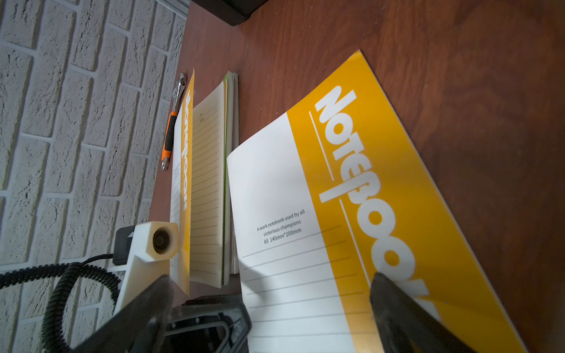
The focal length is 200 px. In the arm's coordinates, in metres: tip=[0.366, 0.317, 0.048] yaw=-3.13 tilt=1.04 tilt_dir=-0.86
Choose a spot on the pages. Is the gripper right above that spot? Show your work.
Pages: pixel (208, 183)
Spot straight below the gripper: (321, 274)
Offset right in the picture ≈ -0.128 m
Offset up in the picture ≈ 0.070 m
Picture right, in the arm's axes = (cos(yaw), sin(yaw)) = (cos(-3.13), sin(-3.13)) = (-1.000, -0.012)
Picture up, in the arm's axes = (-sin(yaw), cos(yaw)) = (0.012, -1.000)
Move = offset right × picture right + offset up × picture up = -0.128 × (-1.000, -0.012) + 0.070 × (0.012, -1.000) = (0.129, -0.068) m
New position = tip + move = (0.366, 0.317) + (0.129, -0.068) = (0.495, 0.249) m
Distance to move = √(0.129² + (-0.068)²) = 0.146 m
Lined up (within 0.02 m)? 0.146 ≥ 0.02, so no
